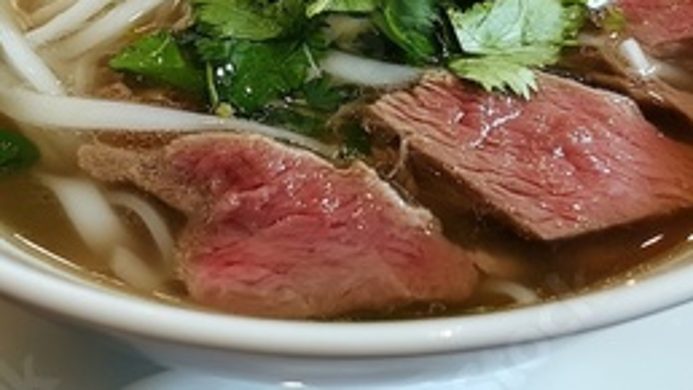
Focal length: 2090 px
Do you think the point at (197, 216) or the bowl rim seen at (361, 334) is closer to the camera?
bowl rim seen at (361, 334)

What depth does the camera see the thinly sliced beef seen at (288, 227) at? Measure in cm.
39.2

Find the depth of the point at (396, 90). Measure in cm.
41.9

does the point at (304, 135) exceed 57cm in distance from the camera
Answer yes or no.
No

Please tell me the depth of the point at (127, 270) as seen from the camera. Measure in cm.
39.5

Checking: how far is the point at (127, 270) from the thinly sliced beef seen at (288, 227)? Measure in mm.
32

